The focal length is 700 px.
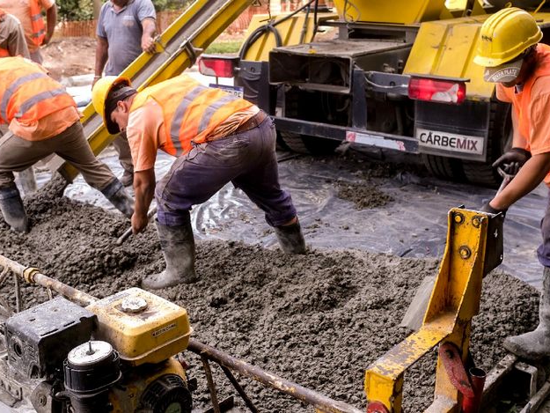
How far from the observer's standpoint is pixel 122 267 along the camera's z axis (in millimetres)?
4561

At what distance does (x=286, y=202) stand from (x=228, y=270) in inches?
22.5

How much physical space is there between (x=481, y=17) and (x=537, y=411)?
3947mm

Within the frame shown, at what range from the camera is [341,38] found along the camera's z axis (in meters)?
6.70

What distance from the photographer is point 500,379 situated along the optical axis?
3.13 meters

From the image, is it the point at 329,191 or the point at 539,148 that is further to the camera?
the point at 329,191

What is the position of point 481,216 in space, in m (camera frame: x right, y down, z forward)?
(0.68, 0.03, 2.32)

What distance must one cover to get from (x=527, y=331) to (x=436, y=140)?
2.13 metres

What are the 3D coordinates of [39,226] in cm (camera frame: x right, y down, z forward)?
(-180, 15, 532)

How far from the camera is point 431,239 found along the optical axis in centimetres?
502

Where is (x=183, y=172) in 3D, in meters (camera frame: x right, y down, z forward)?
(-0.52, -0.19, 3.96)

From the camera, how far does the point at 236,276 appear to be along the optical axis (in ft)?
14.2

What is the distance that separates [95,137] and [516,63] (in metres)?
3.53

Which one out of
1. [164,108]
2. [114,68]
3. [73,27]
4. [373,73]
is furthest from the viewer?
[73,27]

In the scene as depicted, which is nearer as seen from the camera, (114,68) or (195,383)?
(195,383)

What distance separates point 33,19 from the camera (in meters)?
7.25

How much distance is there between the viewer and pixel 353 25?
6525 millimetres

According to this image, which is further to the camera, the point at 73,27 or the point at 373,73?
the point at 73,27

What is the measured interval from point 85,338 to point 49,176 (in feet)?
15.8

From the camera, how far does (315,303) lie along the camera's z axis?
12.7 ft

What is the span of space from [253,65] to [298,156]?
1159mm

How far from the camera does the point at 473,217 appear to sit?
2.34 m

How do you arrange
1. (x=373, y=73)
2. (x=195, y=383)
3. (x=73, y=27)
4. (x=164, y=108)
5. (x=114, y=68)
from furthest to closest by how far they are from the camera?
(x=73, y=27) > (x=114, y=68) > (x=373, y=73) > (x=164, y=108) > (x=195, y=383)
